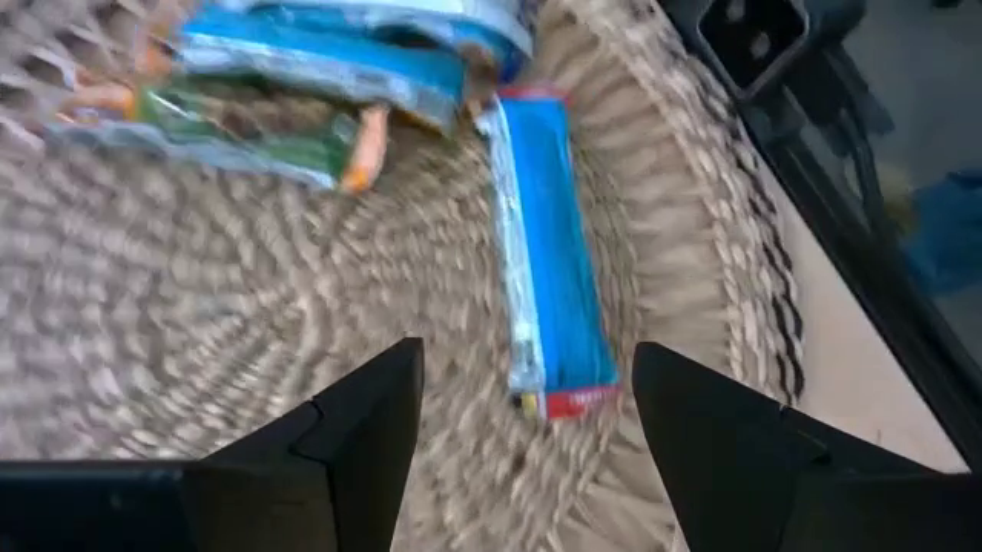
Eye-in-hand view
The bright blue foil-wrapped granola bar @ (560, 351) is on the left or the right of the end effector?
right
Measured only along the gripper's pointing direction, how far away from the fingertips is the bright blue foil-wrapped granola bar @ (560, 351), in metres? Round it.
0.06
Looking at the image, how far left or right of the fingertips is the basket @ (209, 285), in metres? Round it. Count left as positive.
0.12
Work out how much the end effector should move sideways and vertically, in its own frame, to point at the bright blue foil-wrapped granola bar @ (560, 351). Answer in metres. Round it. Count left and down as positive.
-0.01, 0.03
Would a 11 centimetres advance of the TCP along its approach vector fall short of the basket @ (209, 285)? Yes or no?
No.
